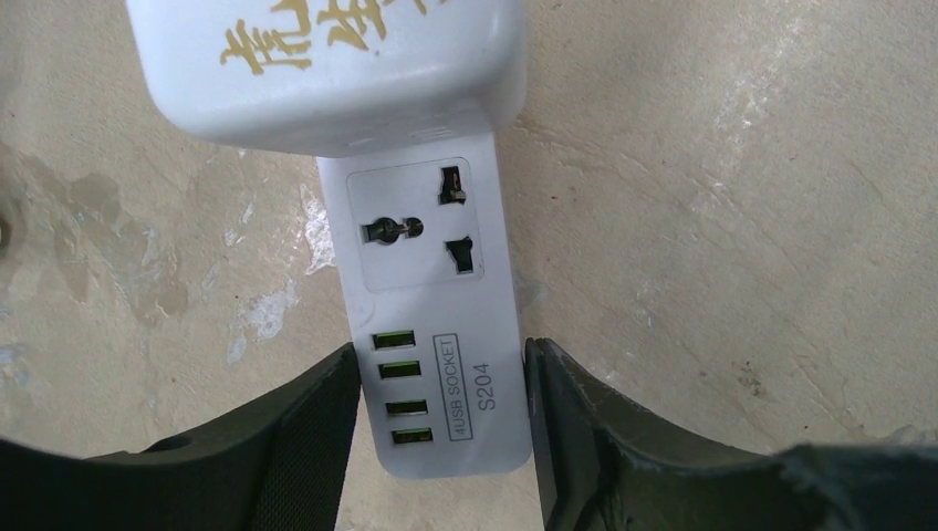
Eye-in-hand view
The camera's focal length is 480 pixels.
Suppose a depth-based mist overlay is applied to the picture. Which of the plug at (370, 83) or the white power strip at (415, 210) would be hidden less by the mist?
the plug
With fake shallow focus locked on the nearest part of the scene, which of the white power strip or the plug would look crisper?
the plug
If y increases upward from the bottom of the image, is the y of the white power strip minus the y of the plug positive or negative?
negative
